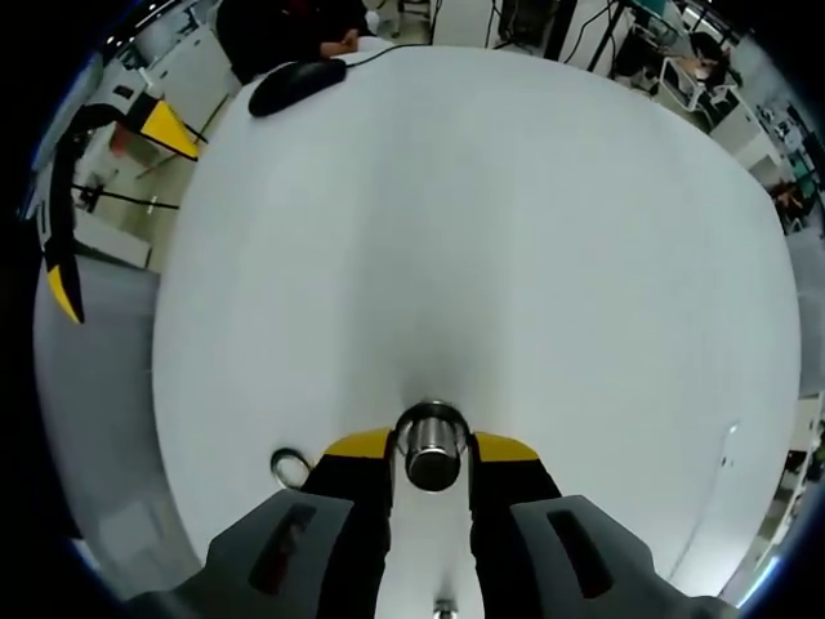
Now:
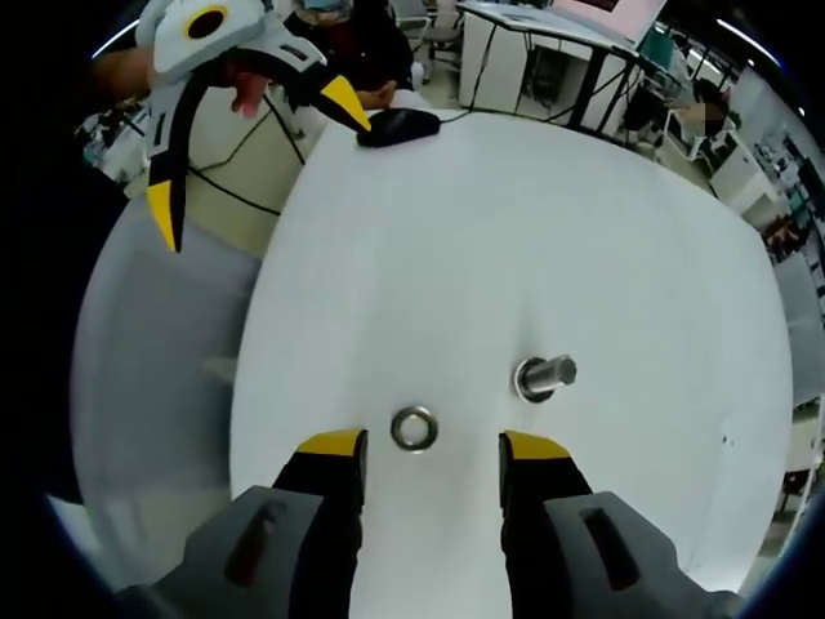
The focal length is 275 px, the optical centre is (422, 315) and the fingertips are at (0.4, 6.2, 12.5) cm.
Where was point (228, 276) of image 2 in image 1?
[134, 298]
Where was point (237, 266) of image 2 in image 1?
[141, 286]
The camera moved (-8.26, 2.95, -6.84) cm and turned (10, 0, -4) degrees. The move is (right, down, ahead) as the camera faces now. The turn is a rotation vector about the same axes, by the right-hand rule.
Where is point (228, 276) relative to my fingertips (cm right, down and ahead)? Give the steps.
In image 1: (134, 298)
Lens distortion: too large to triangulate
Depth by eye: about 22.5 cm
Right of the camera: about -19.5 cm
Down from the camera: about -3.9 cm
Offset = (right, down, depth) - fingertips = (-19.5, -3.9, 22.5) - (0.4, 6.2, 12.5) = (-19.9, -10.1, 10.0) cm
Between the fingers? no
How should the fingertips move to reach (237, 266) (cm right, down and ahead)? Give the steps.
In image 1: (141, 286)
Lens distortion: too large to triangulate
Depth by eye: about 23.3 cm
Right of the camera: about -19.0 cm
Down from the camera: about -5.1 cm
Offset = (right, down, depth) - fingertips = (-19.0, -5.1, 23.3) - (0.4, 6.2, 12.5) = (-19.4, -11.3, 10.8) cm
Between the fingers? no
